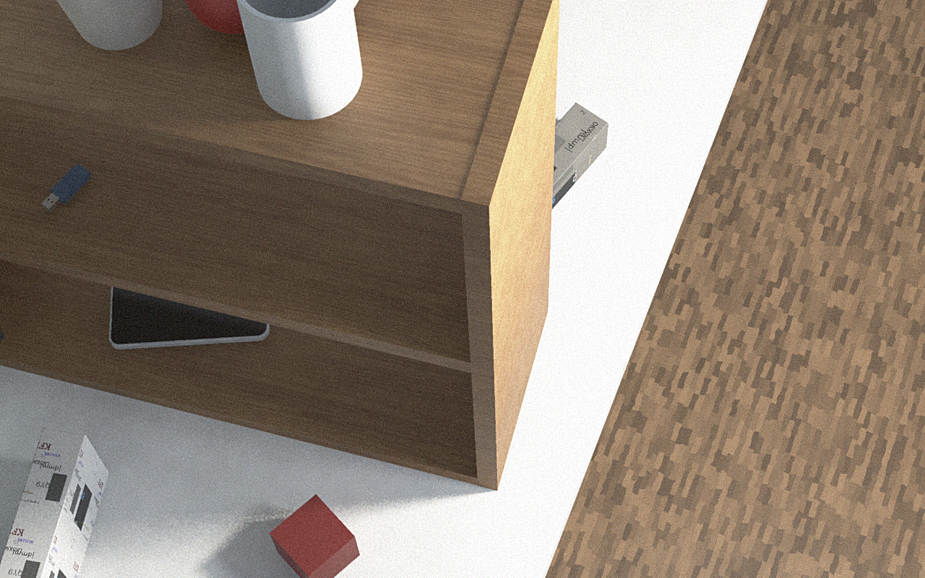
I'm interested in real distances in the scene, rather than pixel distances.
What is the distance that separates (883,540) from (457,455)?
3.291 ft

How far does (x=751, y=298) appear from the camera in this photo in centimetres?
241.4

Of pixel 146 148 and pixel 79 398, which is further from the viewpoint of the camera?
pixel 79 398

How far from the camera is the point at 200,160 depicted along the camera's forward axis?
1.304 meters

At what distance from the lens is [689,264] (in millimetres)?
2442

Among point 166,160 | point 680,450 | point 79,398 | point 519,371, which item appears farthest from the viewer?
point 680,450

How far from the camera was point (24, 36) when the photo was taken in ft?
3.510

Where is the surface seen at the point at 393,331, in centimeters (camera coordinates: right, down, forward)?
(-5.1, 3.2, 123.2)

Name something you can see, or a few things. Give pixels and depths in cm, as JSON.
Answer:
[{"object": "block", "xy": [315, 541], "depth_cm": 137.7}]

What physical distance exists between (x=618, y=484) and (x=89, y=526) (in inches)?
39.98

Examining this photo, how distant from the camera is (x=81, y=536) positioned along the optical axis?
4.633 feet

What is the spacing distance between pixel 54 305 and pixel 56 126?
9.78 inches

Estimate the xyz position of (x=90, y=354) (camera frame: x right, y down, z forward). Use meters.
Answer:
(-0.332, 0.058, 1.496)

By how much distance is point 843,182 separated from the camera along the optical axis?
8.191 feet

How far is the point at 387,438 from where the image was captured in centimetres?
145.1

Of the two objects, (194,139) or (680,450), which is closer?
(194,139)

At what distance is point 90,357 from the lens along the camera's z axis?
1.494 metres

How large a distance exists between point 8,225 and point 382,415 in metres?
0.366
